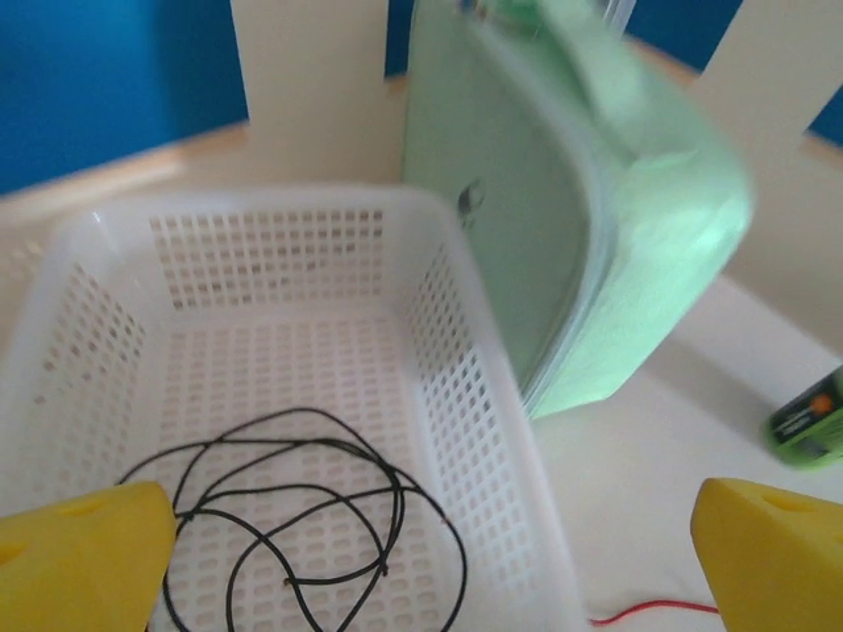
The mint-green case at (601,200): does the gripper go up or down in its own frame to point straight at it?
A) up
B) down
A) up
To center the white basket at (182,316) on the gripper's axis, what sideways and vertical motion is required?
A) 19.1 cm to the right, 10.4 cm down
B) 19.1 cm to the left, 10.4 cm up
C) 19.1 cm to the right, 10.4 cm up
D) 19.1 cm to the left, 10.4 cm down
D) 19.1 cm to the left, 10.4 cm down
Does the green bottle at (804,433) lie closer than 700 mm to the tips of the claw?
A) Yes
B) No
A) Yes
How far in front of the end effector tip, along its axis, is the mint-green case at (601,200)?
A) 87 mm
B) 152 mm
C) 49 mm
B) 152 mm
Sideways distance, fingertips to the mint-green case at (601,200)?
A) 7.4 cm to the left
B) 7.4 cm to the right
B) 7.4 cm to the right
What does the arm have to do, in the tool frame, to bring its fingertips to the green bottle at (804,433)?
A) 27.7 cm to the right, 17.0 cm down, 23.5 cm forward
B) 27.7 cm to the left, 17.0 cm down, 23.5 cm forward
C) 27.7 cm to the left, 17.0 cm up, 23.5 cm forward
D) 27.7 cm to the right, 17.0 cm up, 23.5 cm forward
A) 27.7 cm to the right, 17.0 cm down, 23.5 cm forward
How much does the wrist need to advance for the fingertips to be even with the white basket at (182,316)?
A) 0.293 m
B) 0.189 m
A) 0.293 m
